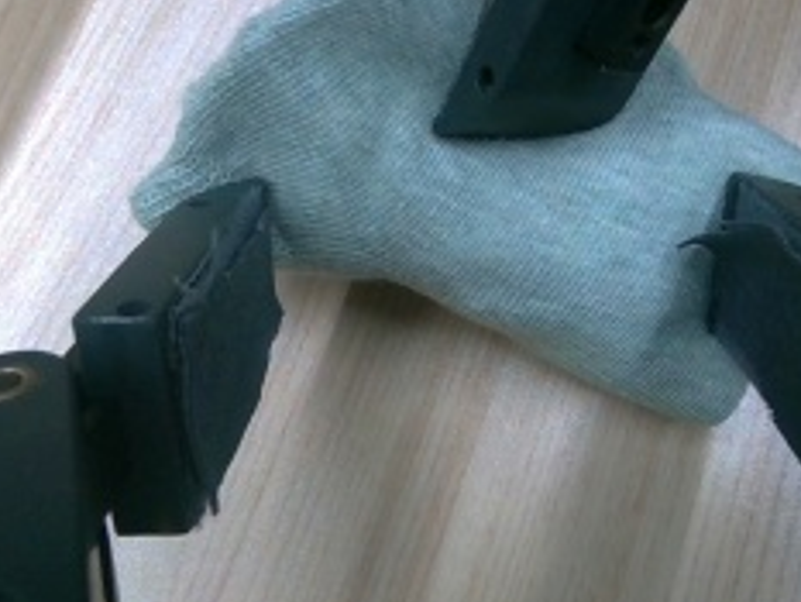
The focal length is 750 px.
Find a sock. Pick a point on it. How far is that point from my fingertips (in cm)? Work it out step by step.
Where the fingertips would meet: at (503, 290), depth ~ 11.4 cm
Sock: at (469, 221), depth ~ 9.1 cm
Ahead = object depth - fingertip depth = 9.1 - 11.4 = -2.3 cm
Right of the fingertips ~ -0.6 cm
Down from the fingertips ~ -1.0 cm
Total distance = sqrt(ahead**2 + right**2 + down**2) = sqrt((-2.3)**2 + (-0.6)**2 + (-1.0)**2) = 2.6 cm
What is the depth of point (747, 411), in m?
0.112
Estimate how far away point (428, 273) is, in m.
0.093
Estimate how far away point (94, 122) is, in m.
0.129
